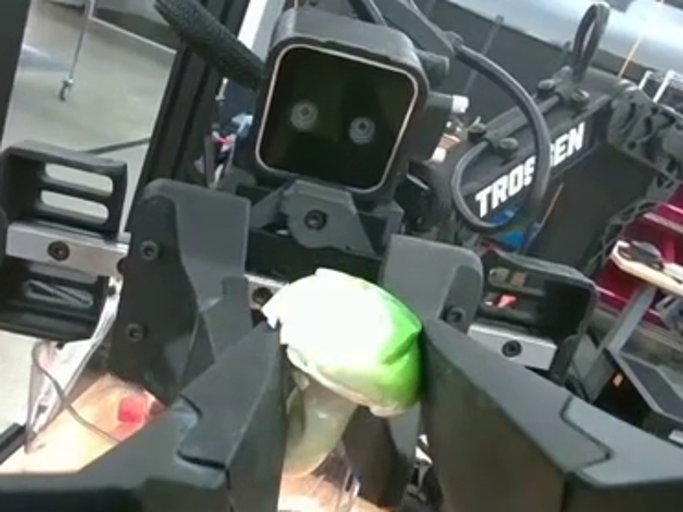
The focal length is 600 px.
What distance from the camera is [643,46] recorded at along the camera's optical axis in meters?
4.173

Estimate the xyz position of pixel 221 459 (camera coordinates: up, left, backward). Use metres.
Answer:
(-0.021, 0.012, -0.060)

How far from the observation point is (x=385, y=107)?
185mm

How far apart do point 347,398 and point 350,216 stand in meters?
0.093

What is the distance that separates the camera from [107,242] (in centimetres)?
17.6

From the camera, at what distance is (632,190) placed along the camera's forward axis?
430 millimetres

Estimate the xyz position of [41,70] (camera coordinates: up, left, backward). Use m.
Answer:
(1.318, 2.141, -4.044)

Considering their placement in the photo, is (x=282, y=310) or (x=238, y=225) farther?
(x=238, y=225)

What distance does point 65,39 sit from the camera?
14.280ft

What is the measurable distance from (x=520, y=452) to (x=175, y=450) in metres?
0.038

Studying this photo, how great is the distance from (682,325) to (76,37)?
4.609m

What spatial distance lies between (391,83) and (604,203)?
312mm

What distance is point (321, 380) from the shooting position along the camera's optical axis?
0.094 m

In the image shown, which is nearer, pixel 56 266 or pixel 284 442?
pixel 284 442

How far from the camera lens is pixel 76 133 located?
3.333m

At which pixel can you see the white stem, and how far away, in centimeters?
[319, 420], 10.6 centimeters

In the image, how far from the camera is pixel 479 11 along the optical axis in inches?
175.59

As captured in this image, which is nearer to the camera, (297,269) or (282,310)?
(282,310)
